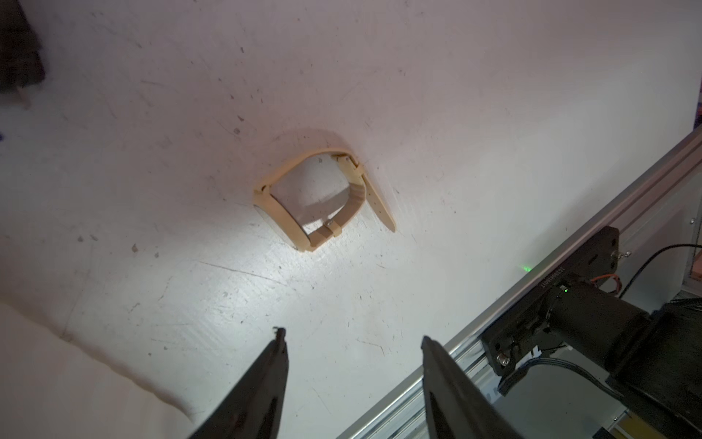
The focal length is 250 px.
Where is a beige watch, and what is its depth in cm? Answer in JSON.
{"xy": [362, 191], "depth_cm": 14.9}
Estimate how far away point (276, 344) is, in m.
0.092
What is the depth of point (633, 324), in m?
0.208
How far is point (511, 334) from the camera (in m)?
0.255
